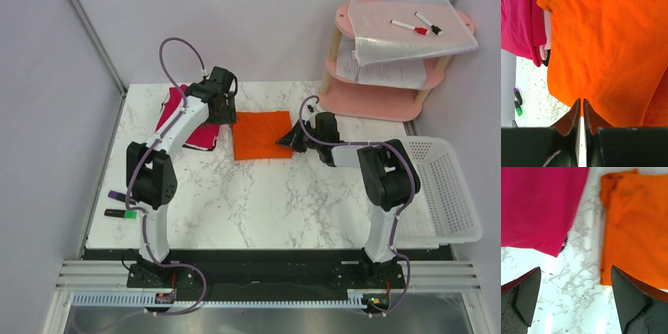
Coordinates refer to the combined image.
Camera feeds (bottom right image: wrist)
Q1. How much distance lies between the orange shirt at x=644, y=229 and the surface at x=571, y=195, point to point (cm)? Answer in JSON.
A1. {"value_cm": 12.8}

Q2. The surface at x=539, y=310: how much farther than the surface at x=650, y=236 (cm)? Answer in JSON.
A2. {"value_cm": 7.4}

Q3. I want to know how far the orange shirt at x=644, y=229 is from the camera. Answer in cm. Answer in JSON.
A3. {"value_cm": 23.7}

